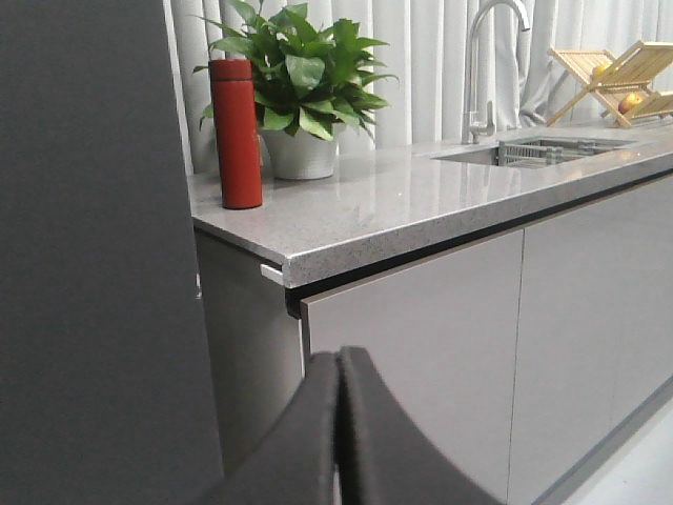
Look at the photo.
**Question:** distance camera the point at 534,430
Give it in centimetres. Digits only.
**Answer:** 107.8

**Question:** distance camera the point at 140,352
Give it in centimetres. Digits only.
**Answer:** 48.7

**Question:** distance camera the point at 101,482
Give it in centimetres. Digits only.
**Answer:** 48.9

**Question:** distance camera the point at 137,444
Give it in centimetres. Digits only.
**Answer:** 50.5

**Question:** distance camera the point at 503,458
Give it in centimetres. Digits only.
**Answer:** 102.0

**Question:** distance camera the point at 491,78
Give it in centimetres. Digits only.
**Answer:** 165.5

